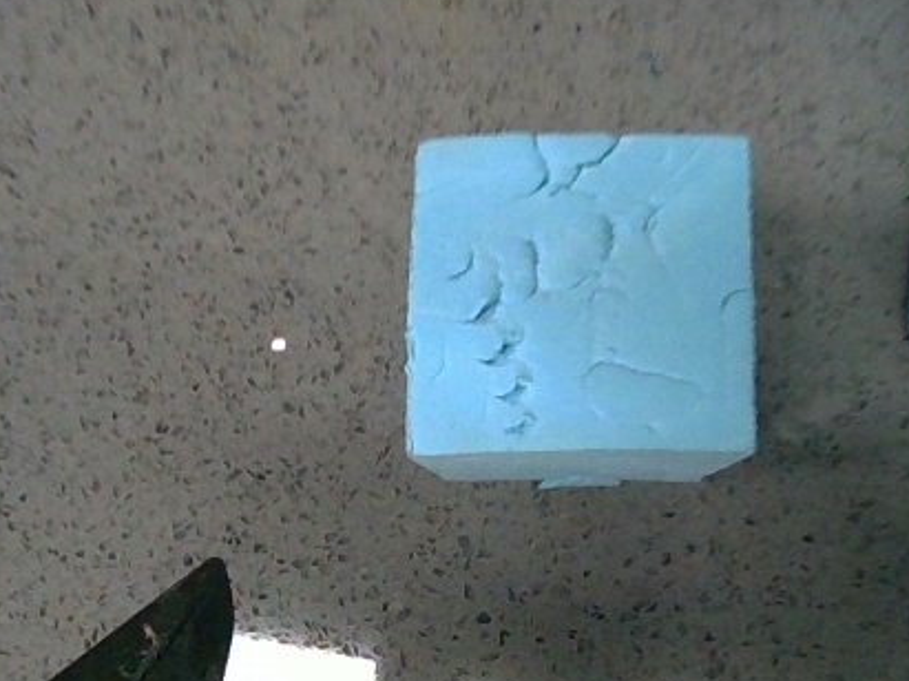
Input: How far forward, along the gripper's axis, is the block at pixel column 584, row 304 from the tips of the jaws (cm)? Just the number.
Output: 6.0
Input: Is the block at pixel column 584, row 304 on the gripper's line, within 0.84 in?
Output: yes
